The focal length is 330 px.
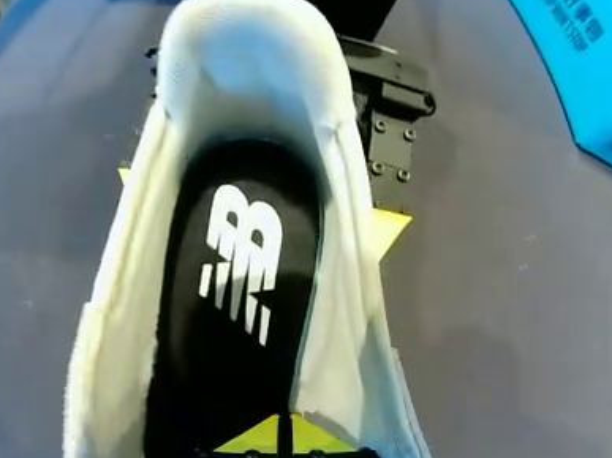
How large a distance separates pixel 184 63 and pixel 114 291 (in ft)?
0.204

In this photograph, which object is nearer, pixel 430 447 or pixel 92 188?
pixel 430 447

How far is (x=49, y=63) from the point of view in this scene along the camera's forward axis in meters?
0.202

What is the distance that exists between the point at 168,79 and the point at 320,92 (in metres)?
0.038

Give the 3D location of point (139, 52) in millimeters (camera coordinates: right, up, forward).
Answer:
(-119, 141, 204)

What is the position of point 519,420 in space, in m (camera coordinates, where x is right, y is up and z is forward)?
(0.141, -0.113, 0.154)

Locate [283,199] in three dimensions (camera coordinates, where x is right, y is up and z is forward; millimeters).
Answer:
(-9, 12, 130)

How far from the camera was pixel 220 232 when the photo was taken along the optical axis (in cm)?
12.5

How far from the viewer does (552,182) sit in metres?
0.203

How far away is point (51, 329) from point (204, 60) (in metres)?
0.174

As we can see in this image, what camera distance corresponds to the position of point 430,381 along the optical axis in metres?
0.158

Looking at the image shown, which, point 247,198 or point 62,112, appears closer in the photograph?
point 247,198

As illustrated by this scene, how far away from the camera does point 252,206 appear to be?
5.05 inches

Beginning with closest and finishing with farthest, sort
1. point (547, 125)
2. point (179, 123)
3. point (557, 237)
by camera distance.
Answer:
point (179, 123) < point (557, 237) < point (547, 125)

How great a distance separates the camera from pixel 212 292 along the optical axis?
12.0 cm

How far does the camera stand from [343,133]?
0.270 feet

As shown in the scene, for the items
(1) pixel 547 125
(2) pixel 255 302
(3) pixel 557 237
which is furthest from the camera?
(1) pixel 547 125

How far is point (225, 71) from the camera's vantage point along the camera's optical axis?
81mm

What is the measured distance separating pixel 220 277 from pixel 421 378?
0.388ft

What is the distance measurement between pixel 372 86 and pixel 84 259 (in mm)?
176

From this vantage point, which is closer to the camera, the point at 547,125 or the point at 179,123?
the point at 179,123

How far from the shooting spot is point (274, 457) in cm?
7.6

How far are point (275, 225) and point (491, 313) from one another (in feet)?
0.451
